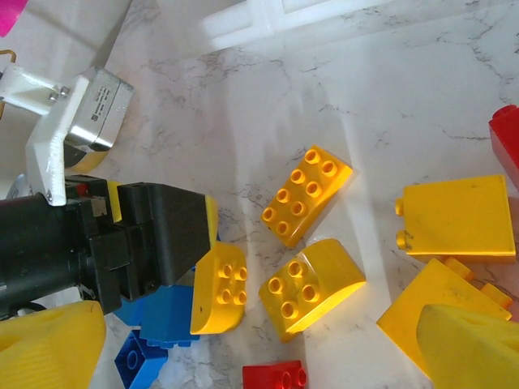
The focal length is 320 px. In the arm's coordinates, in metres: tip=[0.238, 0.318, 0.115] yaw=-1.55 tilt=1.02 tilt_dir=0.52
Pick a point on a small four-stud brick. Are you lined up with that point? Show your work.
Small four-stud brick: pixel (219, 288)
Where the gripper would land if it went straight down: (380, 327)
Error right in the picture: about -0.091 m
Error up in the picture: about 0.024 m
Picture right, in the arm's axes = (cos(yaw), sin(yaw)) = (cos(-1.55), sin(-1.55)) = (0.021, -1.000)
Picture up, in the arm's axes = (-sin(yaw), cos(yaw)) = (1.000, 0.021)
Move = error right * picture right + error up * picture up = -0.091 * (0.021, -1.000) + 0.024 * (1.000, 0.021) = (0.022, 0.092) m
Goal = tip + move = (0.238, 0.318) + (0.022, 0.092) = (0.260, 0.410) m
Length of the move = sqrt(0.022^2 + 0.092^2) = 0.095 m
Lined up (within 0.02 m)? 0.095 >= 0.02, so no
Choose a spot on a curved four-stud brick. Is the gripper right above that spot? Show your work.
Curved four-stud brick: pixel (312, 285)
Where the gripper would land if it went straight down: (380, 327)
Error right in the picture: about -0.026 m
Error up in the picture: about 0.021 m
Picture right, in the arm's axes = (cos(yaw), sin(yaw)) = (cos(-1.55), sin(-1.55)) = (0.021, -1.000)
Picture up, in the arm's axes = (-sin(yaw), cos(yaw)) = (1.000, 0.021)
Move = error right * picture right + error up * picture up = -0.026 * (0.021, -1.000) + 0.021 * (1.000, 0.021) = (0.020, 0.026) m
Goal = tip + move = (0.238, 0.318) + (0.020, 0.026) = (0.258, 0.344) m
Length of the move = sqrt(0.020^2 + 0.026^2) = 0.033 m
Lined up (within 0.02 m)? 0.033 >= 0.02, so no
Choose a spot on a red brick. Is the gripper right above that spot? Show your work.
Red brick: pixel (276, 377)
Where the gripper would land if it went straight down: (380, 327)
Error right in the picture: about -0.048 m
Error up in the picture: about -0.024 m
Picture right, in the arm's axes = (cos(yaw), sin(yaw)) = (cos(-1.55), sin(-1.55)) = (0.021, -1.000)
Picture up, in the arm's axes = (-sin(yaw), cos(yaw)) = (1.000, 0.021)
Move = error right * picture right + error up * picture up = -0.048 * (0.021, -1.000) + (-0.024) * (1.000, 0.021) = (-0.025, 0.047) m
Goal = tip + move = (0.238, 0.318) + (-0.025, 0.047) = (0.213, 0.365) m
Length of the move = sqrt((-0.025)^2 + 0.047^2) = 0.053 m
Lined up (within 0.02 m)? 0.053 >= 0.02, so no
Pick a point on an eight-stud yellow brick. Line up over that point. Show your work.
Eight-stud yellow brick: pixel (306, 194)
Where the gripper would land if it went straight down: (380, 327)
Error right in the picture: about -0.031 m
Error up in the picture: about 0.079 m
Picture right, in the arm's axes = (cos(yaw), sin(yaw)) = (cos(-1.55), sin(-1.55)) = (0.021, -1.000)
Picture up, in the arm's axes = (-sin(yaw), cos(yaw)) = (1.000, 0.021)
Move = error right * picture right + error up * picture up = -0.031 * (0.021, -1.000) + 0.079 * (1.000, 0.021) = (0.078, 0.033) m
Goal = tip + move = (0.238, 0.318) + (0.078, 0.033) = (0.316, 0.351) m
Length of the move = sqrt(0.078^2 + 0.033^2) = 0.085 m
Lined up to begin with (within 0.02 m)? 0.085 >= 0.02, so no
